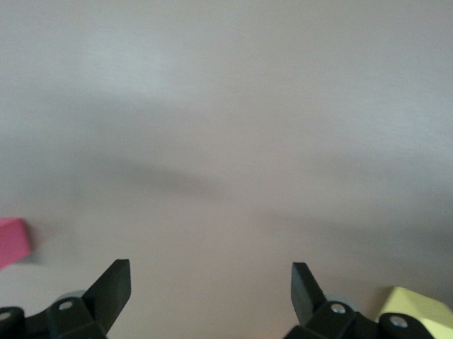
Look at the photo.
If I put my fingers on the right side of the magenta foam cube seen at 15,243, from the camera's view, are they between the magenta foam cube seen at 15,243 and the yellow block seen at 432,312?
yes
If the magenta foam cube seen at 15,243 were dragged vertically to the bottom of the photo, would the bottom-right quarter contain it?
no
